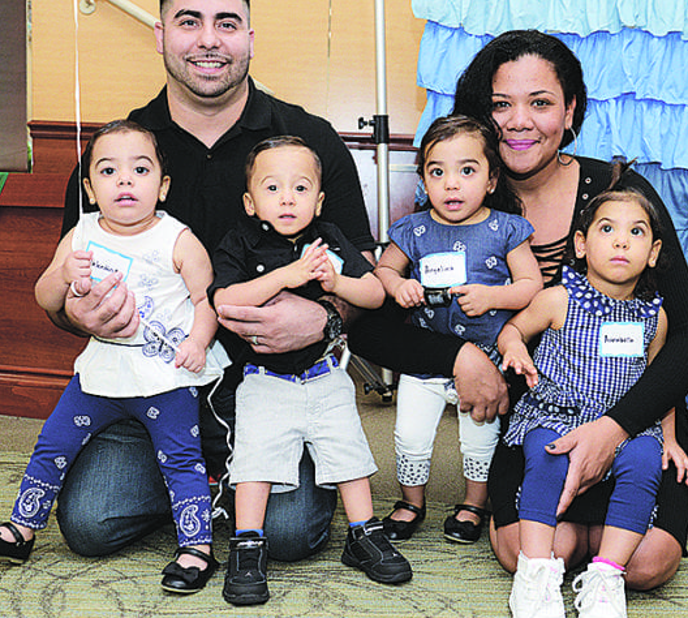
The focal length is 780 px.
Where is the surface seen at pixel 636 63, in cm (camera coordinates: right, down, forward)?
(90, -75, 236)

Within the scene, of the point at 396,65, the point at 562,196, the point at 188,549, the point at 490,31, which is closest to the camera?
the point at 188,549

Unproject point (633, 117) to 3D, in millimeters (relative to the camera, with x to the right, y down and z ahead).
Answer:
(903, -595, 2394)

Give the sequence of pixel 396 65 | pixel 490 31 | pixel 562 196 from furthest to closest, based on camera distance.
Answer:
pixel 396 65, pixel 490 31, pixel 562 196

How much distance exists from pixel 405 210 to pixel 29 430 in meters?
1.69

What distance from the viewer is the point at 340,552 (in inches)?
59.6

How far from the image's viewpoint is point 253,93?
5.58 feet

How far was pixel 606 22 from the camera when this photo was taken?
7.64ft

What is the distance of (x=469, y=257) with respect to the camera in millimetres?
1527

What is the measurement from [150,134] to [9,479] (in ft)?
3.25

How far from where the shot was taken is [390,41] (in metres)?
3.21

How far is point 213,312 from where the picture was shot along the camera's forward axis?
4.71 ft

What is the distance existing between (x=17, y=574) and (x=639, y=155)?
2.01m

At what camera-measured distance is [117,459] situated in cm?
152

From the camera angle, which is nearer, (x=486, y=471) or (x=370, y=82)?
(x=486, y=471)

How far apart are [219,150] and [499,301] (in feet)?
2.18

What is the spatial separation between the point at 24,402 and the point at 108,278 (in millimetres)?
1419

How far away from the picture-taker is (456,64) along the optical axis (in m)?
2.44

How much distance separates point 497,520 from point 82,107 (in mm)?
2509

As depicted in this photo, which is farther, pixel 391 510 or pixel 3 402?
pixel 3 402

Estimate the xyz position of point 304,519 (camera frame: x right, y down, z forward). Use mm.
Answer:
(-73, 387, 1434)

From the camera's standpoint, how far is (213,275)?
149 centimetres

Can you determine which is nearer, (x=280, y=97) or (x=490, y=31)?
(x=490, y=31)
